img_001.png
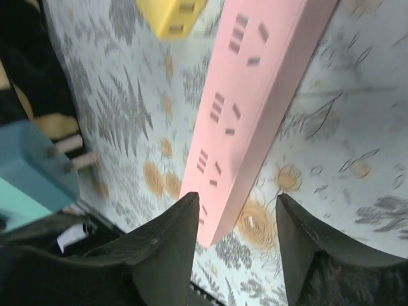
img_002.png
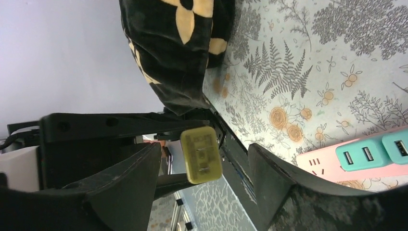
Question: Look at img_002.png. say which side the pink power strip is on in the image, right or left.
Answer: Right

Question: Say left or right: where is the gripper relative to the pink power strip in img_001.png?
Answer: Left

